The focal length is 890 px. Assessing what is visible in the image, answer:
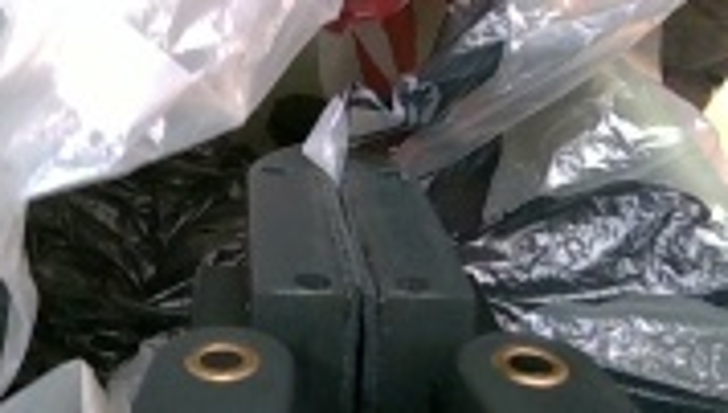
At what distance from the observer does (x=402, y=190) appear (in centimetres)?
9.7

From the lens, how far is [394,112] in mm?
126

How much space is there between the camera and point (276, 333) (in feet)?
0.253

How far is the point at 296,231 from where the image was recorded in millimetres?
87

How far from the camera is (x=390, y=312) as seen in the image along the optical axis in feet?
0.252

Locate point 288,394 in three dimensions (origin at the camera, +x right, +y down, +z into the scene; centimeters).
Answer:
(-0.6, 1.4, 6.7)

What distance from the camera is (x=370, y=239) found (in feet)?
0.284

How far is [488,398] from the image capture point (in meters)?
0.069

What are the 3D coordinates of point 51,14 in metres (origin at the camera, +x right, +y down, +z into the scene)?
(-0.039, -0.024, 0.107)

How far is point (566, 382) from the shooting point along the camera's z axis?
71mm

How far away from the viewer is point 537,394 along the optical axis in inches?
2.71
